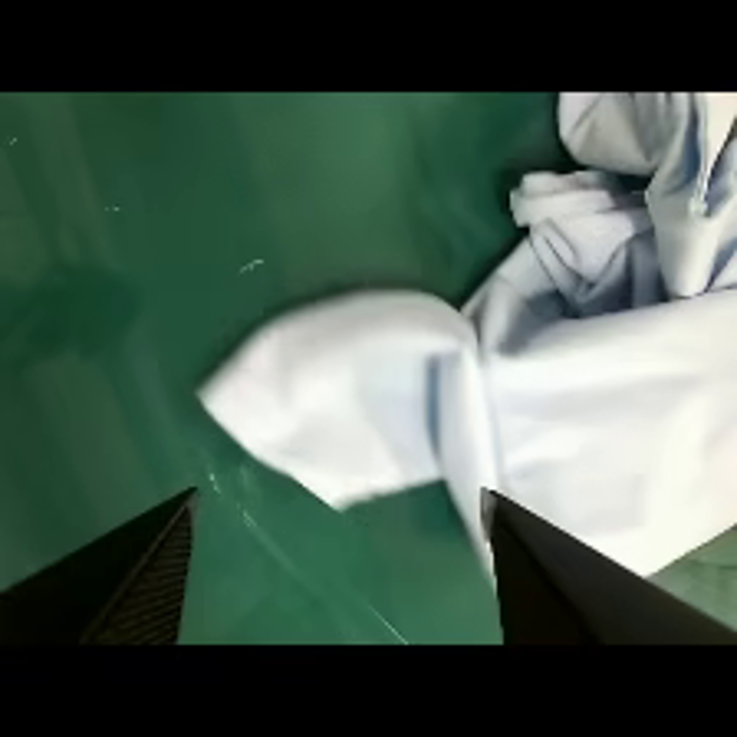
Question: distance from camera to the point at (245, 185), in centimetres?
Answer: 29.4 centimetres, roughly.

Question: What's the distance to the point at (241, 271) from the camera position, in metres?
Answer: Roughly 0.301 metres from the viewpoint.

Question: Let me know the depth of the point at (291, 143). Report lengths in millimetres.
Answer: Roughly 297 millimetres.

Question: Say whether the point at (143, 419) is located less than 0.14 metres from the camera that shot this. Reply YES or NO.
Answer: NO

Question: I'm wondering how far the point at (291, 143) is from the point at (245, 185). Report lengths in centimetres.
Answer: The distance is about 2.4 centimetres.

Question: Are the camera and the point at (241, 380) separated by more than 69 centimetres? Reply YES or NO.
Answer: NO

